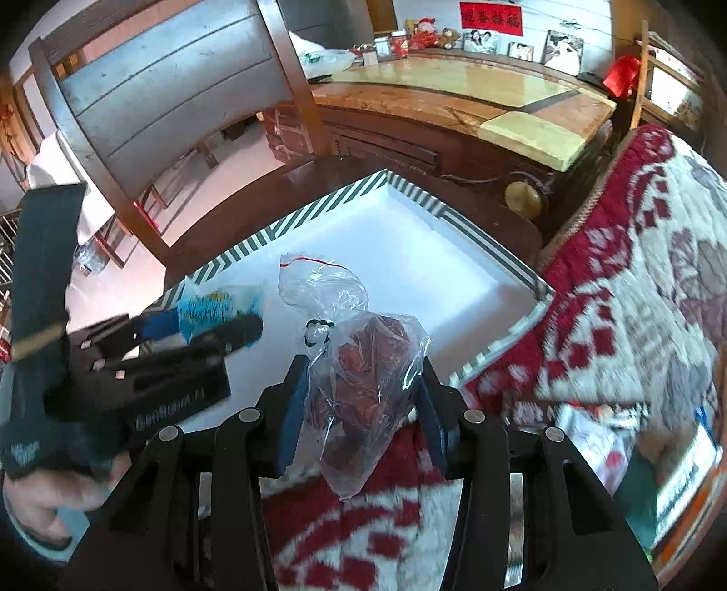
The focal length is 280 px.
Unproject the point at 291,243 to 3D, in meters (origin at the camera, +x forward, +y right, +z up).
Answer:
(0.291, -0.074, 0.058)

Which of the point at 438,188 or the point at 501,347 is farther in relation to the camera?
the point at 438,188

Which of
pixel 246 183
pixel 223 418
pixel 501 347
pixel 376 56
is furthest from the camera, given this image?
pixel 246 183

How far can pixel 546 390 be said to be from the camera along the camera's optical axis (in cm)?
17.0

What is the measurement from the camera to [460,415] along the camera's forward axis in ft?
0.254

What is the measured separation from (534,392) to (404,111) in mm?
560

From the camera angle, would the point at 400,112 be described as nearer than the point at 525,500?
No

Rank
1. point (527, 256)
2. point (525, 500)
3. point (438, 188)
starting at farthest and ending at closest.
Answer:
point (438, 188), point (527, 256), point (525, 500)

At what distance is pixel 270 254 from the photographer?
28.8 cm

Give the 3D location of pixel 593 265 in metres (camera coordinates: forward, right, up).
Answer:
(0.219, 0.248, 0.034)

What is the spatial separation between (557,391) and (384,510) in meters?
0.154

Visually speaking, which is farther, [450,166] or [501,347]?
[450,166]

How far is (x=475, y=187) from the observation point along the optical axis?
520 millimetres

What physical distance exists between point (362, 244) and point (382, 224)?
33 millimetres

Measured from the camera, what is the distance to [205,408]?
9.8 cm

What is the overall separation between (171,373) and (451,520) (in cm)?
18.6

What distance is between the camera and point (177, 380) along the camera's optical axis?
0.089 meters

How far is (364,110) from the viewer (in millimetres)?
587

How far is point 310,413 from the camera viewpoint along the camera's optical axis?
0.115 m

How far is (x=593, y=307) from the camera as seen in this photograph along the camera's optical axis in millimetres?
193

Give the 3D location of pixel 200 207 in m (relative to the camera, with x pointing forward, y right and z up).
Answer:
(1.321, -0.891, 0.498)

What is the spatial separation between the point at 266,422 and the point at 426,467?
0.140 m

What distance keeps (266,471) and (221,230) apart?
37.7 centimetres
